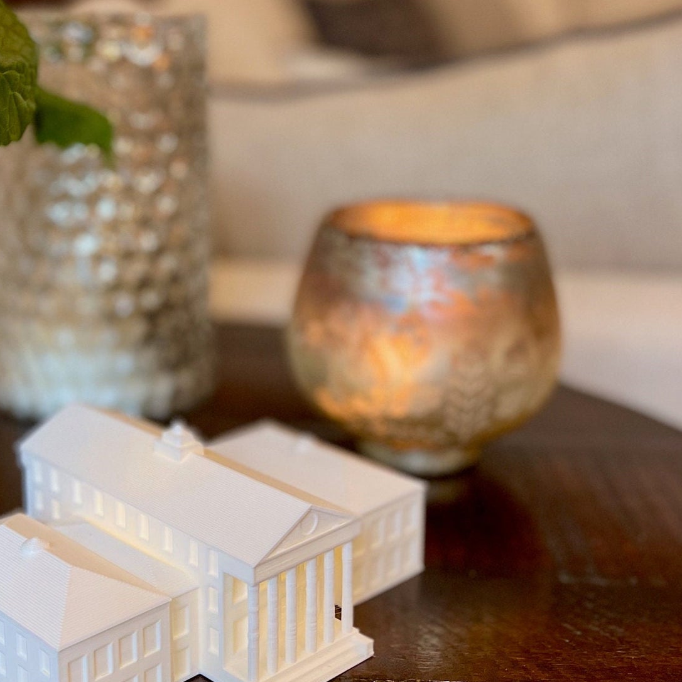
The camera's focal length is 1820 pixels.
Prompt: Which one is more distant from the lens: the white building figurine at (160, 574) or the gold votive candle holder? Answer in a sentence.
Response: The gold votive candle holder is further away.

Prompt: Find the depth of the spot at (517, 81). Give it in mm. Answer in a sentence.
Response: It's 860 mm away.

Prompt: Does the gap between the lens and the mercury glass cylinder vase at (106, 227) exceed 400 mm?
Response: Yes

